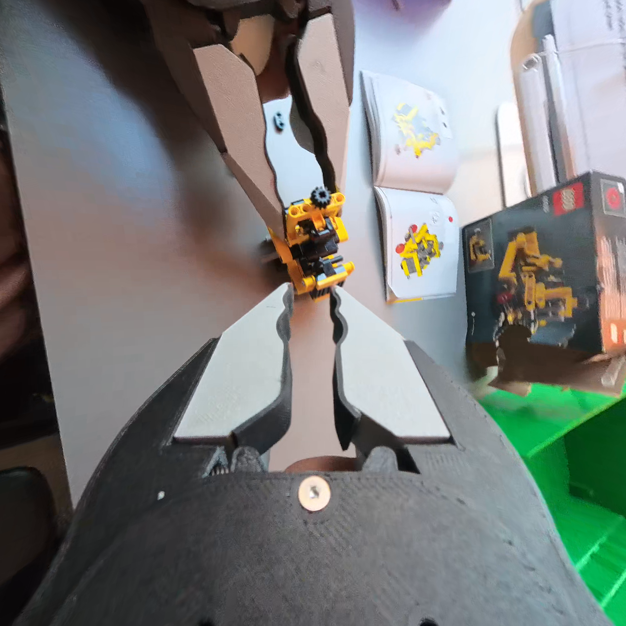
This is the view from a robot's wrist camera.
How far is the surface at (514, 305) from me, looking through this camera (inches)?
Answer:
Approximately 10.2 inches
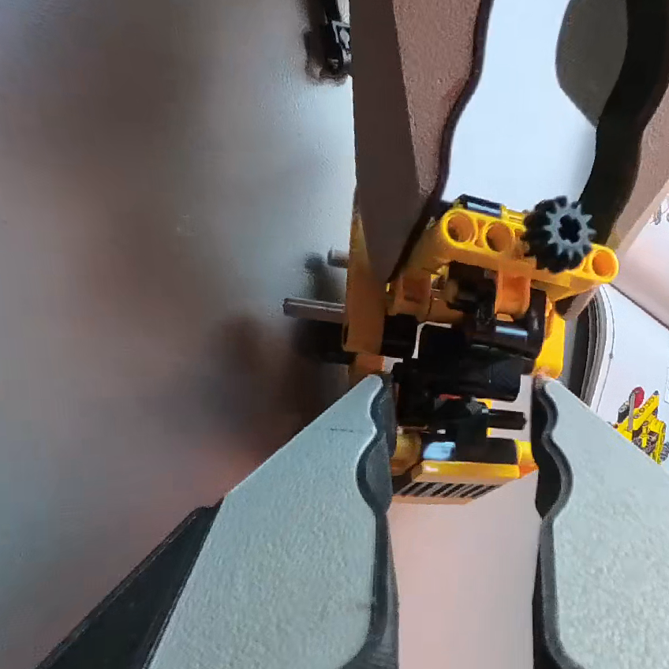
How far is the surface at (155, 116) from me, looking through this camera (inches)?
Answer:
Approximately 6.2 inches
